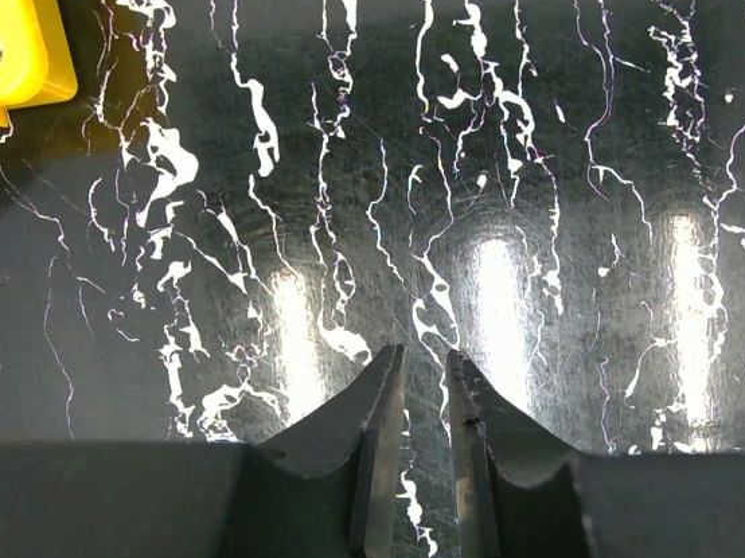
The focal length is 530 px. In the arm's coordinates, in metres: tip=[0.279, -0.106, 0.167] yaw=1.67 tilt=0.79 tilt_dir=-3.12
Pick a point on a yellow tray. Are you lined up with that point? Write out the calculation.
Yellow tray: pixel (27, 46)
Where the gripper would land if it went straight down: (406, 303)
Error right in the picture: about -0.167 m
Error up in the picture: about 0.117 m
Picture right, in the arm's axes = (cos(yaw), sin(yaw)) = (cos(1.67), sin(1.67)) = (-0.099, 0.995)
Picture up, in the arm's axes = (-sin(yaw), cos(yaw)) = (-0.995, -0.099)
Move = error right * picture right + error up * picture up = -0.167 * (-0.099, 0.995) + 0.117 * (-0.995, -0.099) = (-0.100, -0.178) m
Target = tip + move = (0.279, -0.106) + (-0.100, -0.178) = (0.179, -0.284) m
Length of the move = sqrt((-0.100)^2 + (-0.178)^2) = 0.204 m
Lined up (within 0.02 m)? 0.204 >= 0.02, so no
